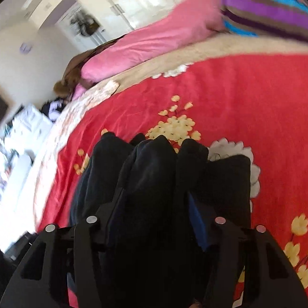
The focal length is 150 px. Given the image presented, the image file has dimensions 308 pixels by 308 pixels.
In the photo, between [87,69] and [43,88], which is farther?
[43,88]

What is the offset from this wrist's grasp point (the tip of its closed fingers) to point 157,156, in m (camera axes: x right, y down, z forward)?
(0.001, -0.035, 0.001)

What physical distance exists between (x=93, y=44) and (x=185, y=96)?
10.838 feet

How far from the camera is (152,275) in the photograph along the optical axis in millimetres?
71

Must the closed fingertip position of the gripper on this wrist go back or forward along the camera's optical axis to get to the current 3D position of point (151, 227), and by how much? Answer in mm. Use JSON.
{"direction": "back", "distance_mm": 32}

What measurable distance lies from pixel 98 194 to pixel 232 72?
30.5 centimetres

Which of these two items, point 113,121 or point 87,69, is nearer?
point 113,121

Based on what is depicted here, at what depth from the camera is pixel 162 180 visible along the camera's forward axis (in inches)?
4.54

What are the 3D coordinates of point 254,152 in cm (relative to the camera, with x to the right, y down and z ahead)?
(11.9, -0.2, 14.4)

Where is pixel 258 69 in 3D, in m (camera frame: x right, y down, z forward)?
(0.209, -0.171, 0.198)

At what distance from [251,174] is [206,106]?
5.23 inches

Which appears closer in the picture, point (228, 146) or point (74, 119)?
point (228, 146)

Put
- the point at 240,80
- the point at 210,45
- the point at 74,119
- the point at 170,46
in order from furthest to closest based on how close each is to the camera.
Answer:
the point at 74,119, the point at 170,46, the point at 210,45, the point at 240,80

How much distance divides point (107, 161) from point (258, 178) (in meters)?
0.175

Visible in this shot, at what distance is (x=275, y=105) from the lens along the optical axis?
0.150 metres

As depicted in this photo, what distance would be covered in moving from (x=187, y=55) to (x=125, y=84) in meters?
0.263

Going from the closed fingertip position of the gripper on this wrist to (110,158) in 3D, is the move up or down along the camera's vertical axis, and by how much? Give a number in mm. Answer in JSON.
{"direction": "up", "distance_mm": 32}

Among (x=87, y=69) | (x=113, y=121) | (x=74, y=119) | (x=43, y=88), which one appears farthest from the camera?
(x=43, y=88)

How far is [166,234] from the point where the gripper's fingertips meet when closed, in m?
0.042

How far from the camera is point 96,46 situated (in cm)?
229.8

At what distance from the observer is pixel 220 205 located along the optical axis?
103 mm

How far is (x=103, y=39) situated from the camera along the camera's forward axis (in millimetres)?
2153

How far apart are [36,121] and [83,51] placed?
226.9cm

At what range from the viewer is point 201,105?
22.5 cm

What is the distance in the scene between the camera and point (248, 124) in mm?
164

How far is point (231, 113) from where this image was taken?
0.185 meters

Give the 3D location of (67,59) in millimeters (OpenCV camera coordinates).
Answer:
(-1727, -1907, 2077)
